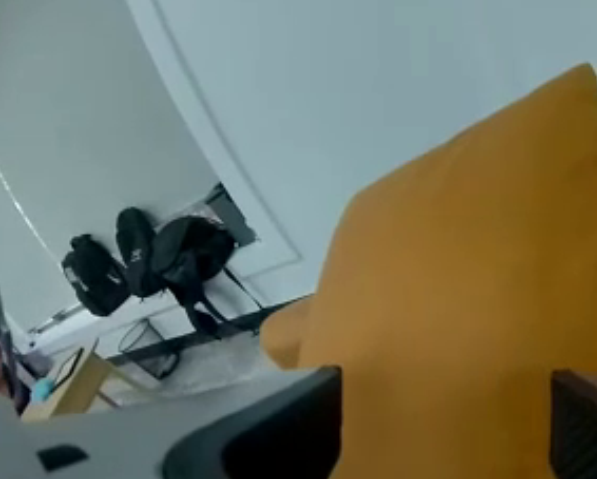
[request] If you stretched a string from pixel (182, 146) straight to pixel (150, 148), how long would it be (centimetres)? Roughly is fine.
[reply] 17
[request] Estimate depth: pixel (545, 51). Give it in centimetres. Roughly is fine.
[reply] 53
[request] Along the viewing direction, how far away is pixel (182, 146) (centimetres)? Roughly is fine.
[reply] 134
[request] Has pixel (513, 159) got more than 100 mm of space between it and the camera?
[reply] yes
